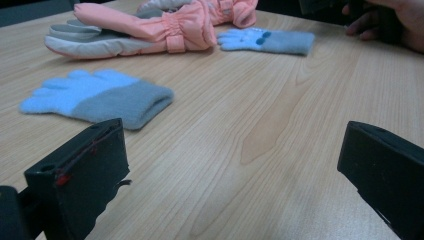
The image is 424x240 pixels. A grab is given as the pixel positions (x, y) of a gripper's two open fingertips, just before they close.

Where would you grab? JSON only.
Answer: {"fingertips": [[71, 125], [127, 73]]}

